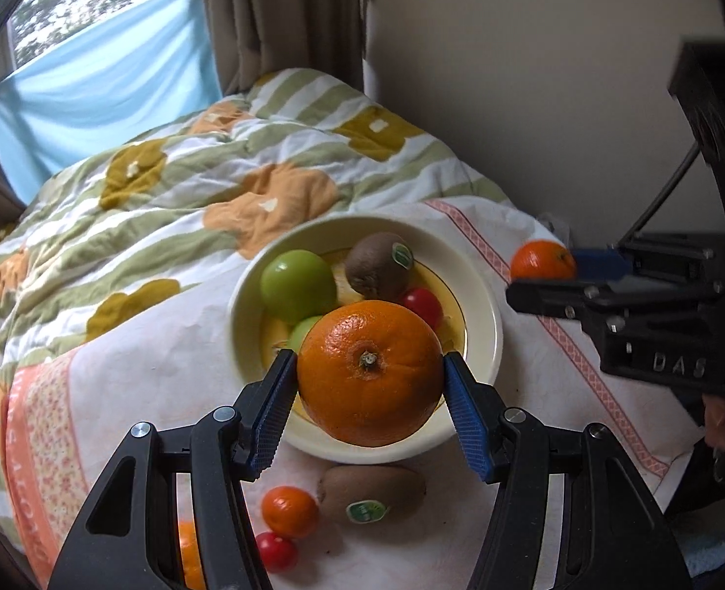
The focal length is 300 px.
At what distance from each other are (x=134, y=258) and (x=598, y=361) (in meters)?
0.752

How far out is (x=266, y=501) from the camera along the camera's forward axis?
5.68 inches

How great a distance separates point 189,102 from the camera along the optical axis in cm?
93.7

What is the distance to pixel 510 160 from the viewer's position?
723mm

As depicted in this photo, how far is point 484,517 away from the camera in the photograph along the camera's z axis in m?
0.157

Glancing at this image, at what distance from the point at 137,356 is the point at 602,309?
32.3cm

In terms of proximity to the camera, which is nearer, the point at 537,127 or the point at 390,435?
the point at 390,435

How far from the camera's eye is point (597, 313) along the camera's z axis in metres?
0.086

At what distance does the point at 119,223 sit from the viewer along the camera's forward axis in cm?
52.0

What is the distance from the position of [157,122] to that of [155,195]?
2.340ft

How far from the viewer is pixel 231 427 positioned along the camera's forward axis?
7.2cm

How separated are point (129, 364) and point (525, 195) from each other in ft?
3.049

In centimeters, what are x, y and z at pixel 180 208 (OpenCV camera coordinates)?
(-41.3, -19.0, 57.0)

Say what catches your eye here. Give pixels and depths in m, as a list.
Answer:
- big orange (370,372): 0.095 m
- bowl (485,333): 0.209 m

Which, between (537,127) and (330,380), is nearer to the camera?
(330,380)

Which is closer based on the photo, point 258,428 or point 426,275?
point 258,428

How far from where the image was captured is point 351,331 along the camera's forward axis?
102 mm

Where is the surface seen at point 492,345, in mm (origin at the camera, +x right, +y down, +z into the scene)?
(91, 36, 197)
